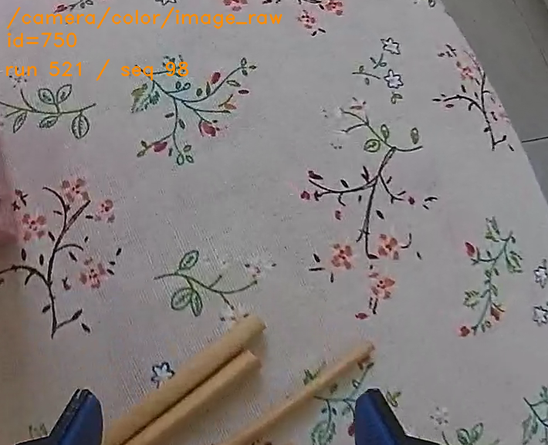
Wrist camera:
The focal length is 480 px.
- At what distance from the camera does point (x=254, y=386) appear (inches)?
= 6.6
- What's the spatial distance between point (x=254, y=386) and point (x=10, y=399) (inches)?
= 3.6
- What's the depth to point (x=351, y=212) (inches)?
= 7.6
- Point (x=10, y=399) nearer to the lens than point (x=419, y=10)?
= Yes.
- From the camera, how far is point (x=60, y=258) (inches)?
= 6.4
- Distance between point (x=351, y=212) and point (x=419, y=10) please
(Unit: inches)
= 5.0
